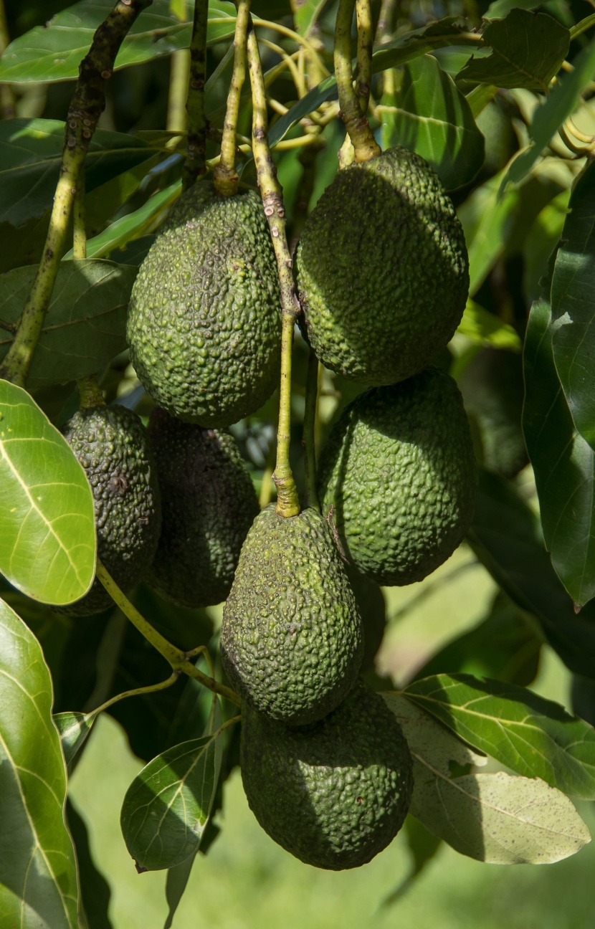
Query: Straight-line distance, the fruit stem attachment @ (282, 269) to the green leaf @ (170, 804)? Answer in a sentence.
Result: The distance is about 24.3 cm.
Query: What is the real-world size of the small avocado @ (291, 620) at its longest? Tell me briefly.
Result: About 8.6 cm, I think.
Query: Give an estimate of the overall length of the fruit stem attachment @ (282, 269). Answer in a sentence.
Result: It's about 21.1 cm long.
